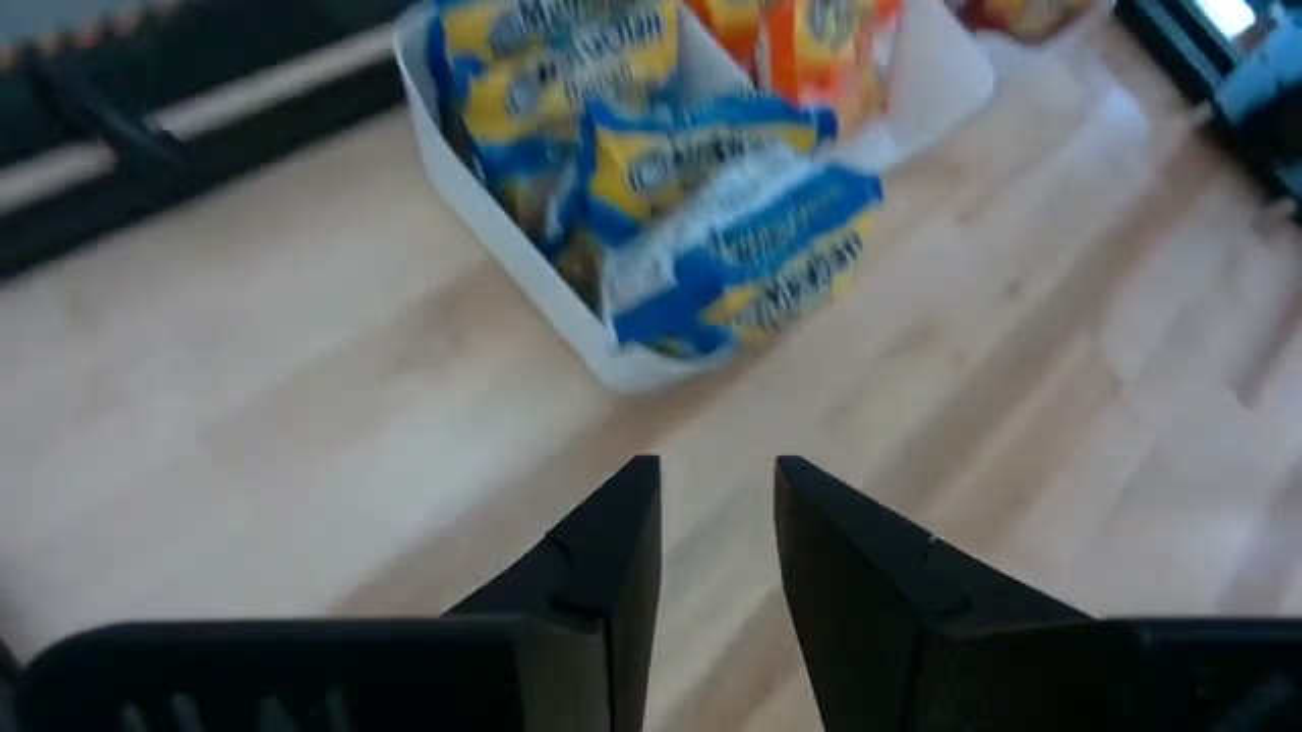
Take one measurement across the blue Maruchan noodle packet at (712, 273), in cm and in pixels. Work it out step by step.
Real size ≈ 13.8 cm
Edges: (614, 335), (870, 175)
Size in the image = √((870 − 614)² + (335 − 175)²) = 302 px
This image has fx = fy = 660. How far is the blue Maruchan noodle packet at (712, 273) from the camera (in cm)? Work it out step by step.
Distance = focal length × real size / size in the image = 660 × 13.8 / 302 = 30.2 cm
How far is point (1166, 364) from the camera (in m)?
0.478
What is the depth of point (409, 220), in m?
0.339
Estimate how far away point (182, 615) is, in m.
0.261
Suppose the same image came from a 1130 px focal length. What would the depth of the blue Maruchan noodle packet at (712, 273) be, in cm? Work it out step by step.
Distance = focal length × real size / size in the image = 1130 × 13.8 / 302 = 51.6 cm
